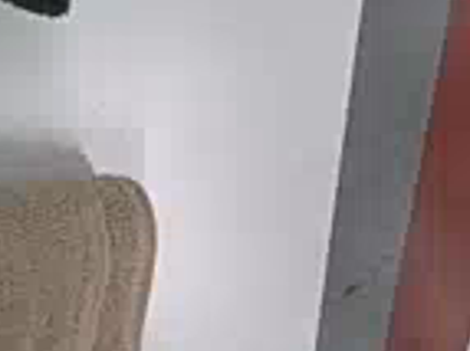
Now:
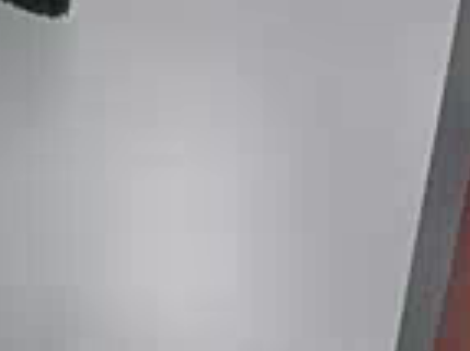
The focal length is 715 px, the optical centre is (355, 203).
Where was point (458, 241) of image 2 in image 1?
[414, 205]
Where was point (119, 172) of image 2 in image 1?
out of view
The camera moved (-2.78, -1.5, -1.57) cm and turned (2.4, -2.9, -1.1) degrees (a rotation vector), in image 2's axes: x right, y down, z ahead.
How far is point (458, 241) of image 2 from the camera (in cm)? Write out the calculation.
Same point in image 1: (414, 205)
Lens distortion: small
Without the rotation = (414, 205) rotated by (-2.4, 2.9, 1.1) degrees = (450, 237)
Disparity in x = 450 − 458 = -8 px, too small to triangulate
Depth by eye ≈ 245.6 cm
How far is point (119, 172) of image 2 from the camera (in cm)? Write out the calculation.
Same point in image 1: out of view, so can't triangulate
Depth by eye ≈ 27.2 cm
